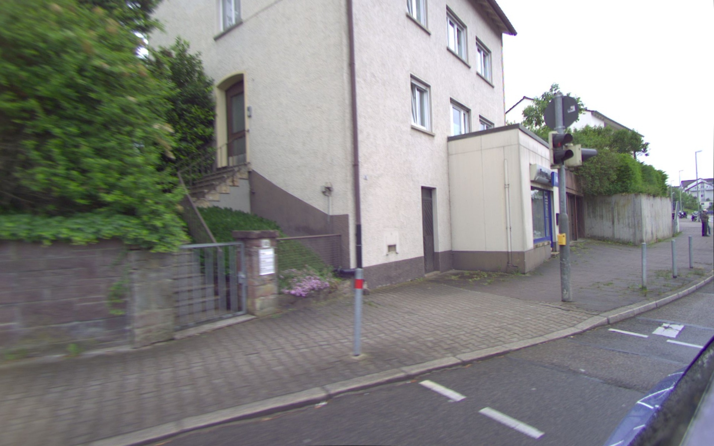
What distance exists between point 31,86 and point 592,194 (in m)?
24.0

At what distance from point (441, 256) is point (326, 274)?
4611 mm

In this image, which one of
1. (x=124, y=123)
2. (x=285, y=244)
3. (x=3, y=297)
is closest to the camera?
(x=3, y=297)

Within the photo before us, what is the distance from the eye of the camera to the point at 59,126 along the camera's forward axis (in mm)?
4007

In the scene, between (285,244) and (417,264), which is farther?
(417,264)

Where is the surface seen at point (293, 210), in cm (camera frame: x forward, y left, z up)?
(836, 132, 17)

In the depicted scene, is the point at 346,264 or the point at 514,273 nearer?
the point at 346,264

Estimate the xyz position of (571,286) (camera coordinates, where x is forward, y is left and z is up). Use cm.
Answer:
(785, -465, -139)

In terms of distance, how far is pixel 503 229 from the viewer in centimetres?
1022

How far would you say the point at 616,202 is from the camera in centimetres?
1985

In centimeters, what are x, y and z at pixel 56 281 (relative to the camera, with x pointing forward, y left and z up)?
(394, 316, -64)

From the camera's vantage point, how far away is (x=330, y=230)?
761 centimetres

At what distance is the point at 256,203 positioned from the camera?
9180mm

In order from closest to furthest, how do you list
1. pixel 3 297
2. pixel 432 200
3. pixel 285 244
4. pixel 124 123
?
pixel 3 297, pixel 124 123, pixel 285 244, pixel 432 200

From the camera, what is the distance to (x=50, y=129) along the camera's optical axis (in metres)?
4.00

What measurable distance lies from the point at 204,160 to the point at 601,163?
18147 millimetres

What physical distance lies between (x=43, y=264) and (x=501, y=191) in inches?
387

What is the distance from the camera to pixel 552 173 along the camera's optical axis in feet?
38.8

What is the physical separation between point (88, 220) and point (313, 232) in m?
4.43

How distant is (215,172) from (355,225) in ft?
14.5

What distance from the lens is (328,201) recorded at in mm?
7719

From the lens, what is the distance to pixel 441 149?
10760 millimetres
